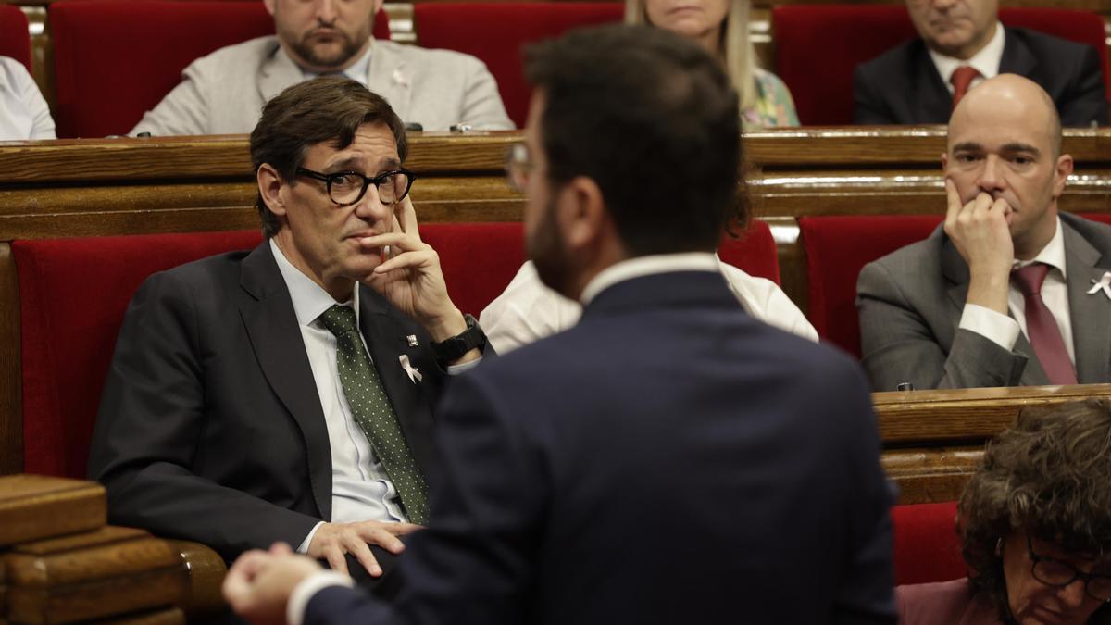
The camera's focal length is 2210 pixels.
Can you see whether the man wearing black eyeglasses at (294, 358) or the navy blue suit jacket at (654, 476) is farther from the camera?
The man wearing black eyeglasses
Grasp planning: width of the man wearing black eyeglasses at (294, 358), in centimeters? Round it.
~41 centimeters
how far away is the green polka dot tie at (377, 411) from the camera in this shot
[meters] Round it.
~2.92 meters
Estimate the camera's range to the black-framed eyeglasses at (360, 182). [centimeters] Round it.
~299 centimeters
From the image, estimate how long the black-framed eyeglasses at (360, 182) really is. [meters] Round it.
~0.16 meters
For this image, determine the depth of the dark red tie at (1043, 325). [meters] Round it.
~3.45 meters
